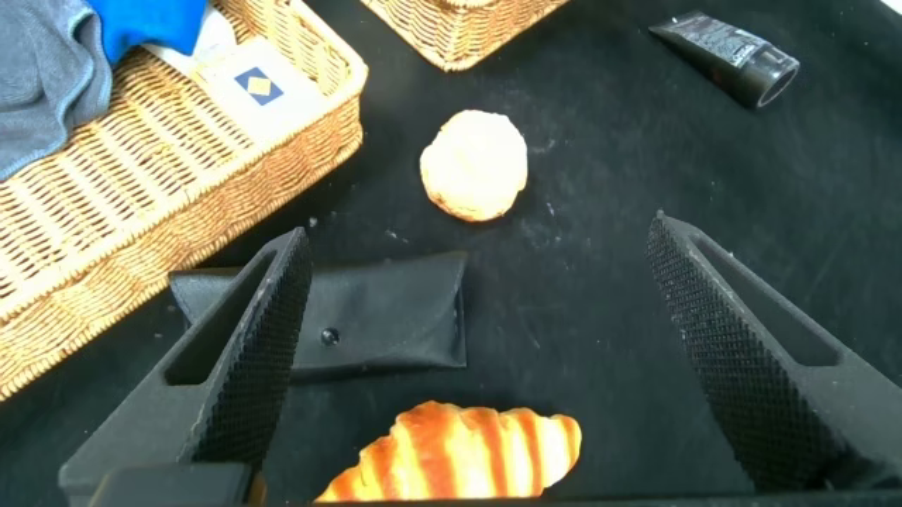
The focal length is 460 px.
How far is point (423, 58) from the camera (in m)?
0.398
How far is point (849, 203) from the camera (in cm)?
40.9
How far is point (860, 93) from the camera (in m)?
0.476
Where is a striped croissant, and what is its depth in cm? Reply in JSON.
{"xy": [465, 454], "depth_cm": 22.8}
